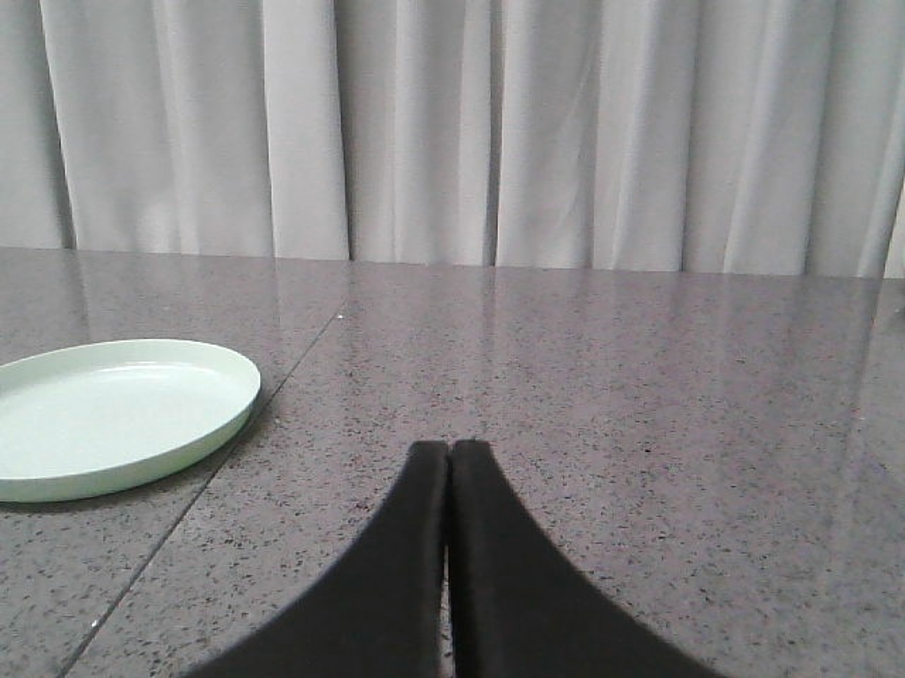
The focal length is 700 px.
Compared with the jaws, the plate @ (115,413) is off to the left.
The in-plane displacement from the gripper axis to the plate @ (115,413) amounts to 8 inches to the left and 6 inches down.
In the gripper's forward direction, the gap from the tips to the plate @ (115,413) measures 11 inches.
